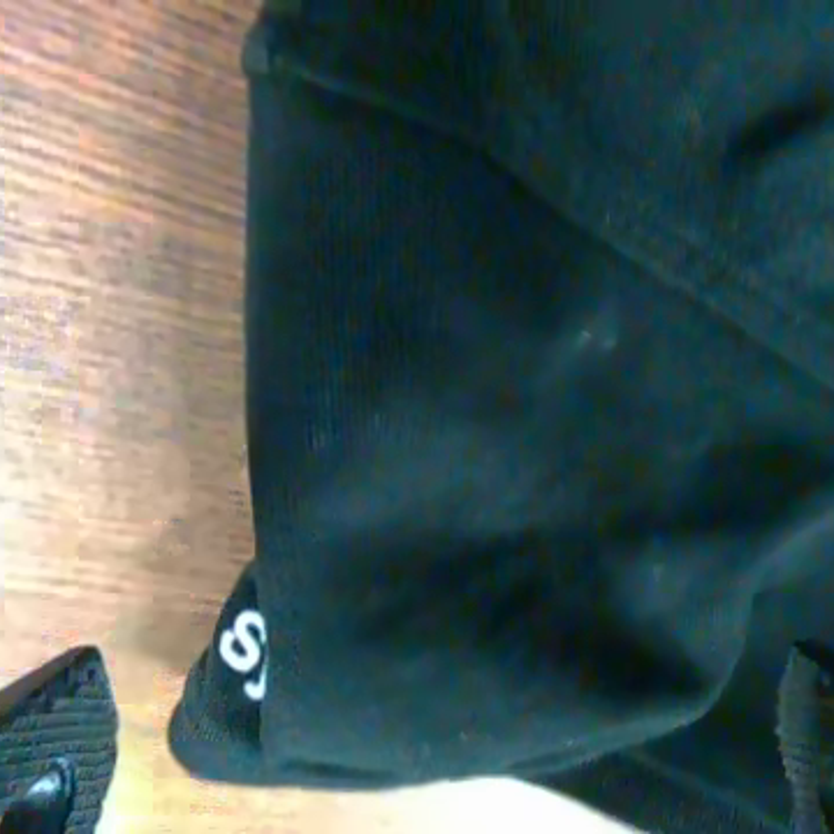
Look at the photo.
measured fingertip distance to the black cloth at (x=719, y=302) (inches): 2.9
